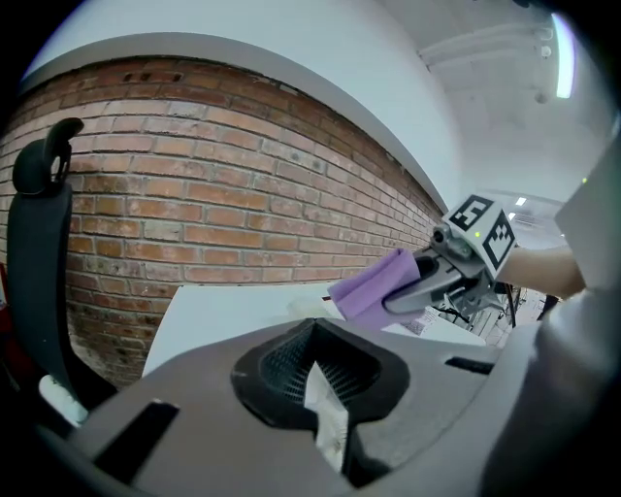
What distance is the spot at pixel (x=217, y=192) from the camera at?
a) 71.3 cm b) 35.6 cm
b) 35.6 cm
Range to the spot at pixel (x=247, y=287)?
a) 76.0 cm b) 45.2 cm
b) 45.2 cm
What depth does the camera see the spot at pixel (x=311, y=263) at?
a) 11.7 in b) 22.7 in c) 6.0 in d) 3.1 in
b) 22.7 in
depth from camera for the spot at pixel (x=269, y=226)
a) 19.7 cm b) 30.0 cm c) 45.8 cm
c) 45.8 cm
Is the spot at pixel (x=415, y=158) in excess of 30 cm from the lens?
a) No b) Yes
b) Yes
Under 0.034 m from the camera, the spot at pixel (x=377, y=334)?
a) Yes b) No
b) No
